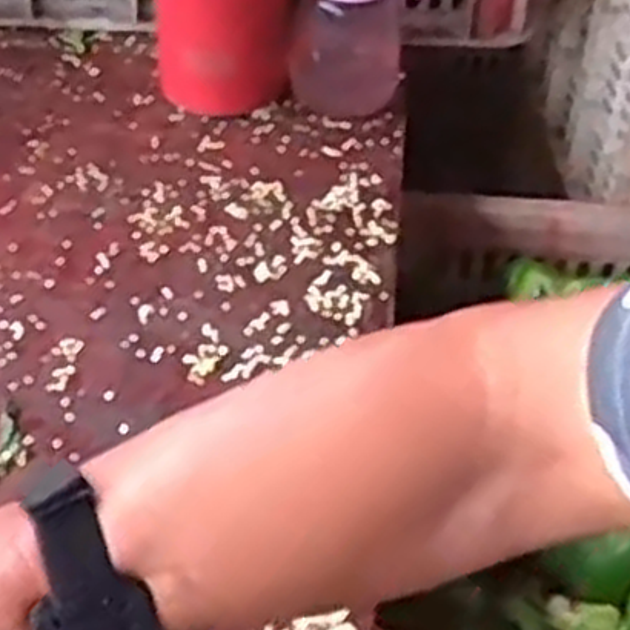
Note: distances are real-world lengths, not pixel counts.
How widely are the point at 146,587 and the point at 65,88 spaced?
50.8 centimetres

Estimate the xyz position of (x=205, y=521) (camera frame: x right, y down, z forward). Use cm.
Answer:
(-3.4, 6.2, 36.1)

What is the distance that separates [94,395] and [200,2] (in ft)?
0.880

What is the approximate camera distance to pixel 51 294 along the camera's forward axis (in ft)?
2.138

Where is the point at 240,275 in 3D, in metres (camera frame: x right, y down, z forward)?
(-0.043, -0.023, 0.670)

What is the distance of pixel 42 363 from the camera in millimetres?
615

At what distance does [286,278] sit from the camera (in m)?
0.671

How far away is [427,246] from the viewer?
2.693 feet

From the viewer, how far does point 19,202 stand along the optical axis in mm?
702

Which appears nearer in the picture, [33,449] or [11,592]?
[11,592]

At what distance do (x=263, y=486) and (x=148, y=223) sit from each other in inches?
14.14

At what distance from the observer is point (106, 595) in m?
0.358

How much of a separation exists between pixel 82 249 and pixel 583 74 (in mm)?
444

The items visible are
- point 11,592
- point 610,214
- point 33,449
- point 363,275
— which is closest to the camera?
point 11,592

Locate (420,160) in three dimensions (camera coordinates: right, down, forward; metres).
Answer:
(0.117, -0.174, 1.313)

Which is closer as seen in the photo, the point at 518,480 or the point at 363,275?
the point at 518,480

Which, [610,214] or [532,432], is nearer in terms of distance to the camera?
[532,432]

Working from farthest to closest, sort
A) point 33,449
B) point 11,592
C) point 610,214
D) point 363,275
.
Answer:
point 610,214, point 363,275, point 33,449, point 11,592

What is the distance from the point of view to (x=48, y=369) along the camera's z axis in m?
0.613

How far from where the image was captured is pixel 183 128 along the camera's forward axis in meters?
0.761

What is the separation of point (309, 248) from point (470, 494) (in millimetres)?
333

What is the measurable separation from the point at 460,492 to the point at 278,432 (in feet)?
0.191

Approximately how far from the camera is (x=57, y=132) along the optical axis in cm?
75.2
